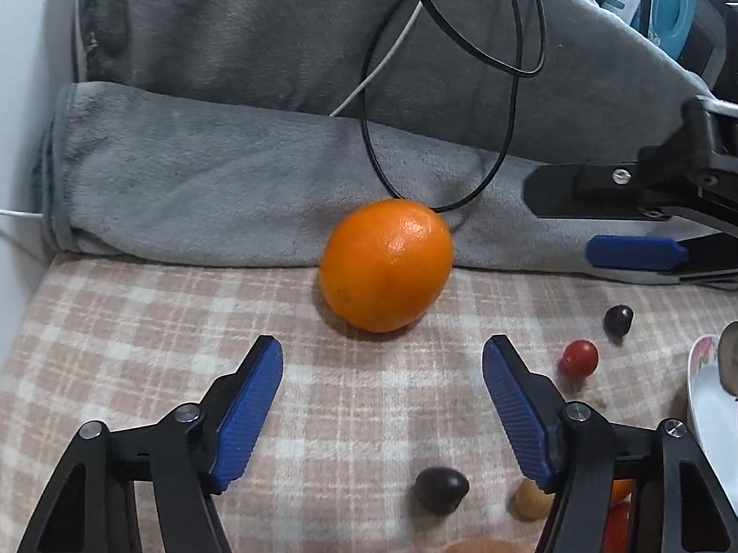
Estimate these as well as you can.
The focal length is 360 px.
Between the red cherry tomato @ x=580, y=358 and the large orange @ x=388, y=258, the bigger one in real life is the large orange.
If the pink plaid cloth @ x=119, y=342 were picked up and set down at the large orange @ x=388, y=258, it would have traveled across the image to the right.
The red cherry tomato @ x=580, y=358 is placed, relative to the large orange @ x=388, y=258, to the right in this shot.
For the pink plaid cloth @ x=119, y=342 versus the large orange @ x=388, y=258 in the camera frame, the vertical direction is down.
